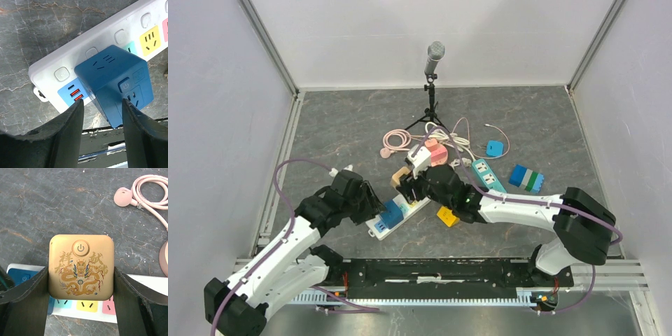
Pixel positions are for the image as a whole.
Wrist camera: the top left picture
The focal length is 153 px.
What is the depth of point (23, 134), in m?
0.217
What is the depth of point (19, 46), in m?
0.167
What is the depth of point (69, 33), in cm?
18.7
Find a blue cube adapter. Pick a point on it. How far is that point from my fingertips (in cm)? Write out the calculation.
Where the fingertips would meet: at (102, 102), depth ≈ 14.9 cm
Blue cube adapter: at (111, 76), depth ≈ 14.0 cm
Ahead = object depth - fingertip depth = 14.0 - 14.9 = -0.9 cm
Right of the fingertips ≈ 0.8 cm
Down from the fingertips ≈ -2.5 cm
Distance = √(ahead² + right² + down²) = √((-0.9)² + 0.8² + (-2.5)²) = 2.8 cm
